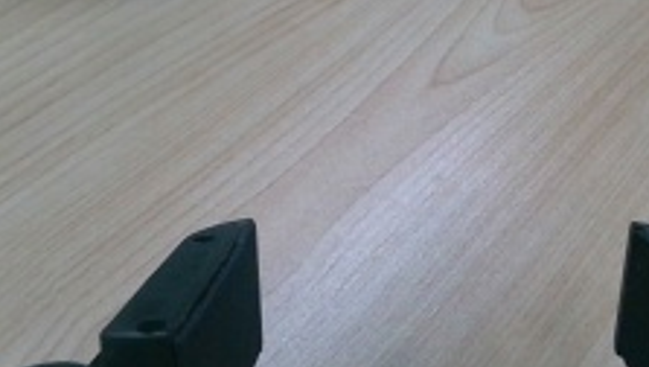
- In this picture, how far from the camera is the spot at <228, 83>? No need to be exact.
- Estimated at 18 centimetres.
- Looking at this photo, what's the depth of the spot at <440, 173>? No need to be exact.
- About 16 centimetres from the camera.
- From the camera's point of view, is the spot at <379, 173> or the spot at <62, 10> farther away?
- The spot at <62, 10>, by depth.
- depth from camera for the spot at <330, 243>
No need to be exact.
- About 14 centimetres.
